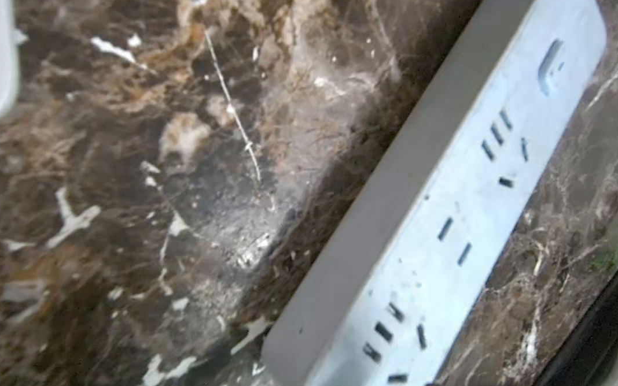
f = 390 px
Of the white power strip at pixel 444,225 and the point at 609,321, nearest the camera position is the white power strip at pixel 444,225.
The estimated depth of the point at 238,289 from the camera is 4.6 in.
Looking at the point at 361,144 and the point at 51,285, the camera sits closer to the point at 51,285.
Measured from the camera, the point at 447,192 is 4.9 in away.
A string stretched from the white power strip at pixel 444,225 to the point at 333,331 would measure 1.8 in.
